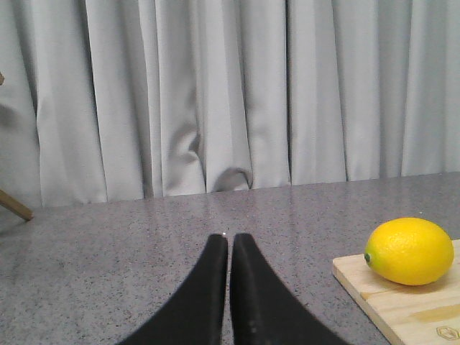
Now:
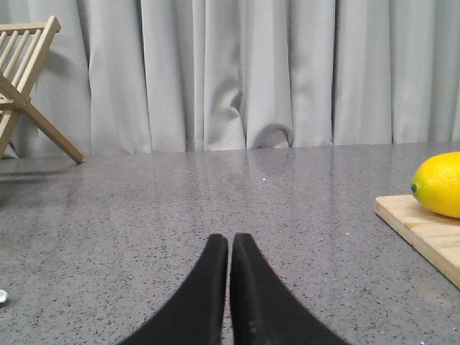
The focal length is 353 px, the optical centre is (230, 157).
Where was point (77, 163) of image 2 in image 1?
[26, 220]
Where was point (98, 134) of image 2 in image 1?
[48, 185]
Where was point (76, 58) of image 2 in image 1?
[22, 108]
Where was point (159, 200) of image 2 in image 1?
[114, 269]
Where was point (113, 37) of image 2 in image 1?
[62, 87]
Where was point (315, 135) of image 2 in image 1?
[274, 176]
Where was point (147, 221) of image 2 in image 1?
[100, 300]
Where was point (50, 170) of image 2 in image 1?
out of view
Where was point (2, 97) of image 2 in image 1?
out of view
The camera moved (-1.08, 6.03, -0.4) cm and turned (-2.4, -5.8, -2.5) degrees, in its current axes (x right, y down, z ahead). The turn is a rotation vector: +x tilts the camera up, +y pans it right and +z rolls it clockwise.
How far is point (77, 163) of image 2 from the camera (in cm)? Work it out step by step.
Same point in image 1: (26, 220)
Lens distortion: small
With the camera's turn undone = (26, 220) rotated by (2.4, 5.8, 2.5) degrees = (70, 194)
Disparity in y = 194 - 163 = 31 px
Pixels from centre = 194 - 157 = 37 px
Depth = (focal length · move down - pixels from centre · move ahead) / disparity = (353 · 6.03 - 37 · (-0.4)) / 31 = (2128.59 - (-14.8)) / 31 = 2143.39 / 31 = 69.1 cm
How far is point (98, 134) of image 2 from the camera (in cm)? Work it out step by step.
Same point in image 1: (48, 185)
Lens distortion: small
With the camera's turn undone = (48, 185) rotated by (2.4, 5.8, 2.5) degrees = (91, 162)
Disparity in y = 162 - 134 = 28 px
Pixels from centre = 162 - 157 = 5 px
Depth = (focal length · move down - pixels from centre · move ahead) / disparity = (353 · 6.03 - 5 · (-0.4)) / 28 = (2128.59 - (-2)) / 28 = 2130.59 / 28 = 76.1 cm
